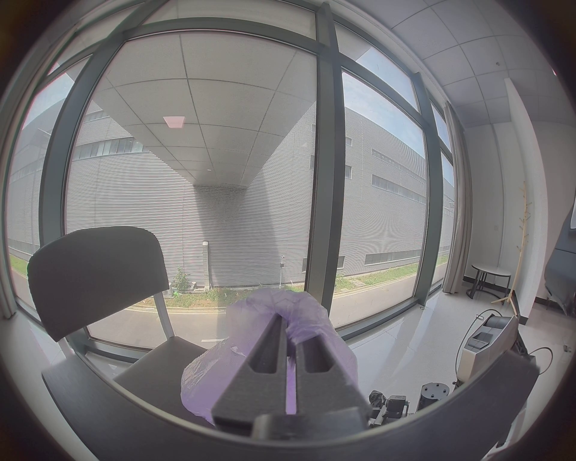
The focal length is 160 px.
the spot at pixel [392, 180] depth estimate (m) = 1.008
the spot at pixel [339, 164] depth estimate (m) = 0.658
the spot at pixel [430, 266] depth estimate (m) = 1.244
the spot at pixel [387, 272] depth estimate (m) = 1.101
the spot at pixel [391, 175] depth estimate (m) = 1.001
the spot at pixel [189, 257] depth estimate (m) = 0.609
